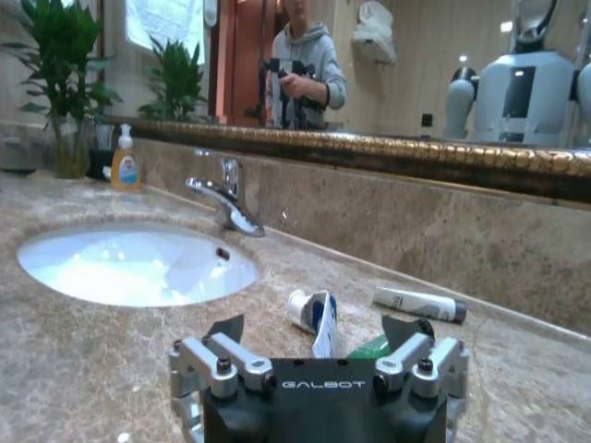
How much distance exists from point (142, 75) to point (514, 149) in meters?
1.481

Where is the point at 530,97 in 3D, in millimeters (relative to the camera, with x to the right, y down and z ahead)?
(805, -335, 1028)

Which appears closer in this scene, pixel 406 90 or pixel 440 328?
pixel 440 328

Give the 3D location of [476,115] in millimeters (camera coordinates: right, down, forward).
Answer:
(702, -327, 1173)

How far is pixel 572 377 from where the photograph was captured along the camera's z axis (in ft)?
1.002

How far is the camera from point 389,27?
2.434 meters

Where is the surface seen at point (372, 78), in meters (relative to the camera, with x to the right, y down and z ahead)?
(0.627, -0.931, 2.511)

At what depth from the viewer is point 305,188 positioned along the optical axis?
0.652 meters

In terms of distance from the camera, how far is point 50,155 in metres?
1.003

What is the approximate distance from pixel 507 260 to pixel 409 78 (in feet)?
7.306

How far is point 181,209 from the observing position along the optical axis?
2.657ft

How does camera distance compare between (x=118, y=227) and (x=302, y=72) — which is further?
(x=302, y=72)

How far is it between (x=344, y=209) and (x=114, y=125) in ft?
3.085

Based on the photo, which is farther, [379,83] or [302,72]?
[379,83]

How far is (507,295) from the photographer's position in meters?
0.432

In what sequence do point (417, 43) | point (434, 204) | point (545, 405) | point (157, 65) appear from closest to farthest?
point (545, 405)
point (434, 204)
point (157, 65)
point (417, 43)

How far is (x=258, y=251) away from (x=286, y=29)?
1.356 m

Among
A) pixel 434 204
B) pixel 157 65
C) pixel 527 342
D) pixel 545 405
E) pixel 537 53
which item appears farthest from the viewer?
pixel 157 65

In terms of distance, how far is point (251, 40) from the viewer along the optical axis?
2404mm

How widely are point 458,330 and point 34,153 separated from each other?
4.239 ft

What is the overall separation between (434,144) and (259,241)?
13.91 inches

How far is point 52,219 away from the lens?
0.566 meters

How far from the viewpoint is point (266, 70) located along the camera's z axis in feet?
5.266
